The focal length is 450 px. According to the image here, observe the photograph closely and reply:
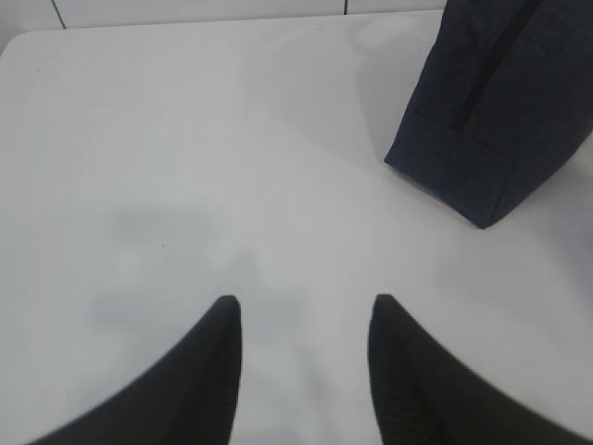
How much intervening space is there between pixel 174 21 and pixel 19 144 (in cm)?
26.7

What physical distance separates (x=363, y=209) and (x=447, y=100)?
12.7cm

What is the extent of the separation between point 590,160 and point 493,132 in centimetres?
18.3

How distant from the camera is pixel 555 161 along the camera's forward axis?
397mm

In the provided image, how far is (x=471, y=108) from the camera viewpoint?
376mm

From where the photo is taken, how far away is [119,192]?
460 millimetres

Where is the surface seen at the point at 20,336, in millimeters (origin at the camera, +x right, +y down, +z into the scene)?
(-222, 104, 370)

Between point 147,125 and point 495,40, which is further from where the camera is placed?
point 147,125

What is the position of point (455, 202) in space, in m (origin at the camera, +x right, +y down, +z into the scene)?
(0.151, -0.005, 0.435)

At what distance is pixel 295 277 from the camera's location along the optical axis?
0.402 metres

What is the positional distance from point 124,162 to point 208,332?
428 millimetres

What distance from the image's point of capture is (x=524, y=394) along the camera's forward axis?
34.3 centimetres

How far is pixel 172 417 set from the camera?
0.222 ft

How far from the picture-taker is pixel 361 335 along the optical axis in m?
0.371

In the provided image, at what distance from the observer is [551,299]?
38.9 centimetres

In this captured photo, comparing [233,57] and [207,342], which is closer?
[207,342]

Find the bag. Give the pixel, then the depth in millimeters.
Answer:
[496,111], 366 millimeters

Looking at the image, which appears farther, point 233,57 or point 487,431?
point 233,57
